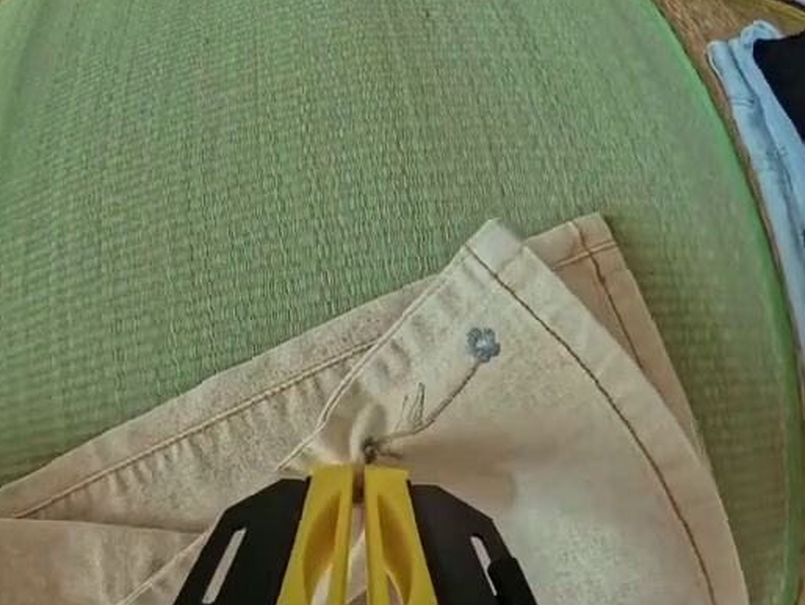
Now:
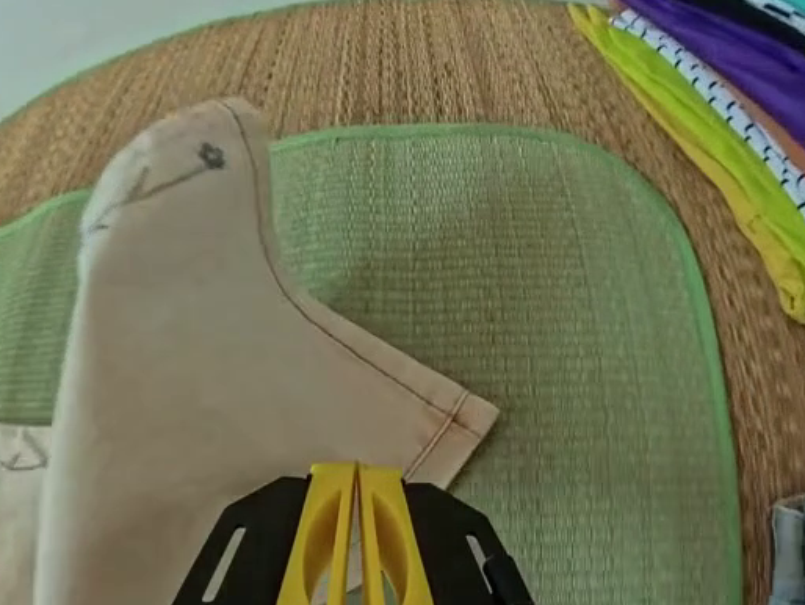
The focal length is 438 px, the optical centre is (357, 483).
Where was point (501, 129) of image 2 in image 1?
out of view
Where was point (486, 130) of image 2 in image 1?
out of view
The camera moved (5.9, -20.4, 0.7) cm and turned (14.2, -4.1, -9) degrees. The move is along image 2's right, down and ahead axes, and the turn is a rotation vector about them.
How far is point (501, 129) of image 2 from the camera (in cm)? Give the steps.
Same point in image 1: out of view, so can't triangulate
Depth by eye ~ 23.2 cm
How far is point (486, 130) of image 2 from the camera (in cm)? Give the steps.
Same point in image 1: out of view, so can't triangulate
Depth by eye ~ 23.3 cm
